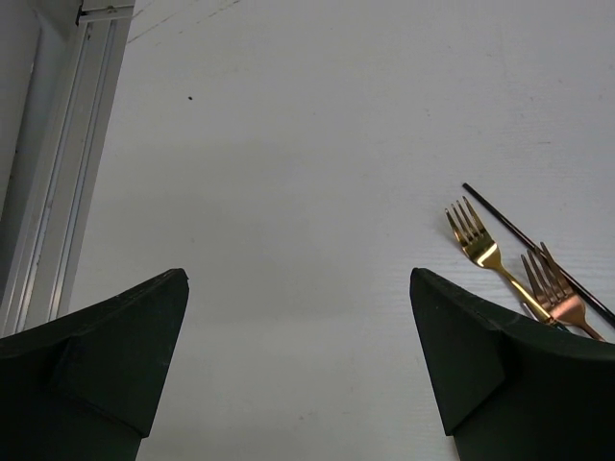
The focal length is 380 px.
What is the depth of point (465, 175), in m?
0.309
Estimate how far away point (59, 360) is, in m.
0.075
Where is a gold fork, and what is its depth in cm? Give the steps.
Position in the image: (553, 292)
Opposite edges: (545, 309), (573, 291)
Size in pixels = sqrt((573 - 545)^2 + (309 - 291)^2) = 33 px
Actual size: about 2.4 cm
Distance = focal length * actual size / size in pixels = 380 * 2.4 / 33 = 27.6 cm
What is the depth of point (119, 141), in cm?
35.8
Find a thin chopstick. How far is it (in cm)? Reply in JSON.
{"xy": [581, 290], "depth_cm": 27.0}
